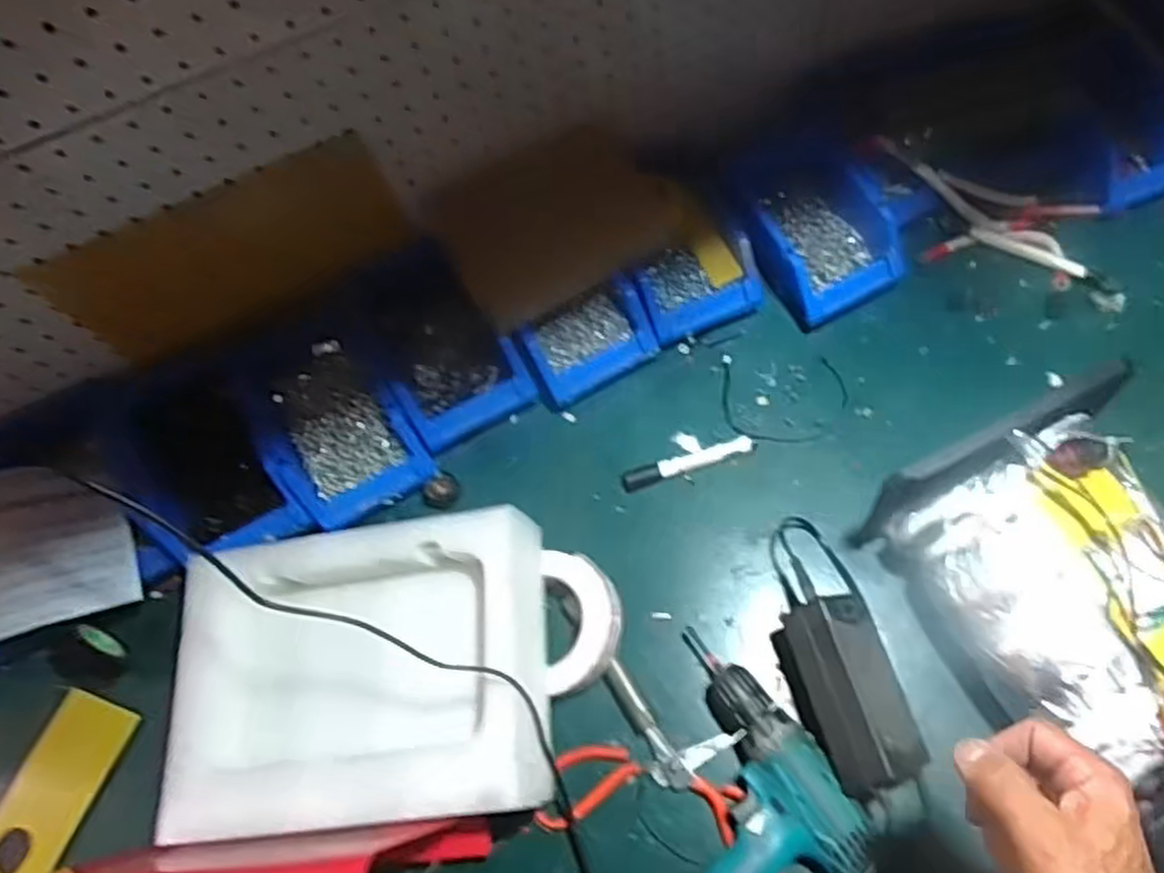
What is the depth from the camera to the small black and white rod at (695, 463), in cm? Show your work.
Edge pixels: (621, 487), (753, 439)
Physical span parallel to the image plane ≈ 13.4 cm
Span in pixels = sqrt((753 - 621)^2 + (487 - 439)^2) = 140 px
Focal length ≈ 790 px
Depth = focal length * physical span / span in pixels = 790 * 13.4 / 140 = 75.6 cm
